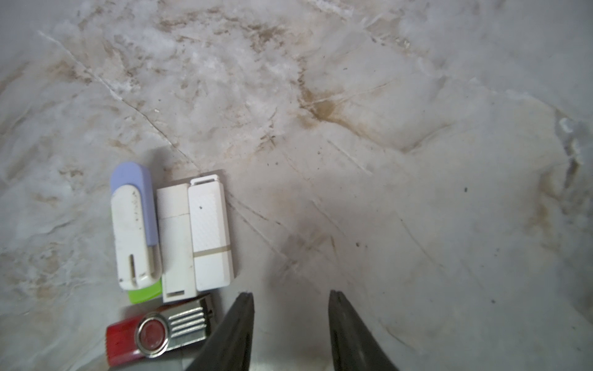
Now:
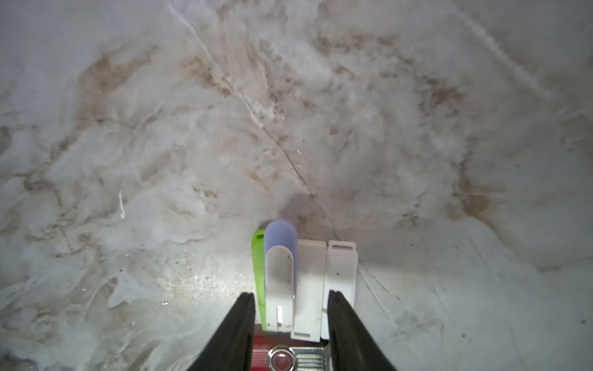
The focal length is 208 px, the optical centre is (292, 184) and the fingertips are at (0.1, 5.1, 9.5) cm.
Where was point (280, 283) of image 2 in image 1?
[128, 226]
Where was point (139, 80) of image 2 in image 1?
[11, 92]
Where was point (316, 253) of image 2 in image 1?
[178, 193]
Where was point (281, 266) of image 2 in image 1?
[127, 205]
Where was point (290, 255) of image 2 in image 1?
[135, 191]
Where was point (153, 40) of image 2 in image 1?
[24, 58]
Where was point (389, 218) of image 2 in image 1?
[249, 145]
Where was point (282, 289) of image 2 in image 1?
[132, 232]
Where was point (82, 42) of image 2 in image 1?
out of view
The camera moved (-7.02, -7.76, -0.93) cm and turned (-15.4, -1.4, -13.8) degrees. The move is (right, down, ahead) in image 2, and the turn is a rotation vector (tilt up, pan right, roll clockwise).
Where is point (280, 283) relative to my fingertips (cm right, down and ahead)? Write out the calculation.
Same point in image 1: (128, 226)
Lens distortion: small
Without the rotation = (128, 226) rotated by (15.4, 1.4, 13.8) degrees = (136, 131)
Parallax in y = 131 − 283 = -152 px
Pixels from centre = 131 − 184 = -53 px
Depth = (focal length × move down − pixels from centre × move ahead) ÷ parallax = (208 × (-7.76) − (-53) × (-0.93)) ÷ (-152) = (-1614.08 − 49.29) ÷ (-152) = -1663.37 ÷ (-152) = 10.9 cm
Right of the camera ≈ -0.6 cm
Down from the camera ≈ 4.8 cm
From the fingertips = (right, down, depth) − fingertips = (-0.6, 4.8, 10.9) − (0.1, 5.1, 9.5) = (-0.7, -0.3, 1.4) cm
Between the fingers? maybe
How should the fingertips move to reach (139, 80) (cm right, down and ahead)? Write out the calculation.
Same point in image 1: (11, 92)
Lens distortion: small
Without the rotation = (11, 92) rotated by (15.4, 1.4, 13.8) degrees = (5, -64)
Parallax in y = -64 − 80 = -144 px
Pixels from centre = -64 − 184 = -248 px
Depth = (focal length × move down − pixels from centre × move ahead) ÷ parallax = (208 × (-7.76) − (-248) × (-0.93)) ÷ (-144) = (-1614.08 − 230.64) ÷ (-144) = -1844.72 ÷ (-144) = 12.8 cm
Right of the camera ≈ -9.4 cm
Down from the camera ≈ -6.0 cm
From the fingertips = (right, down, depth) − fingertips = (-9.4, -6.0, 12.8) − (0.1, 5.1, 9.5) = (-9.5, -11.1, 3.3) cm
Between the fingers? no
